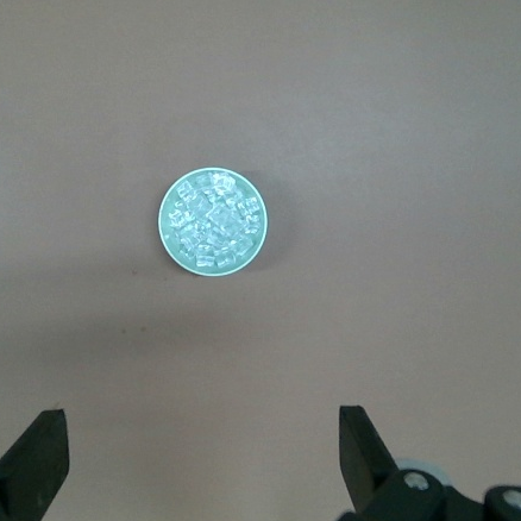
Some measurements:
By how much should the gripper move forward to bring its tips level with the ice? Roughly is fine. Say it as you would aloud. forty-three centimetres
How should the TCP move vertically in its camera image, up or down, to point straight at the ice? up
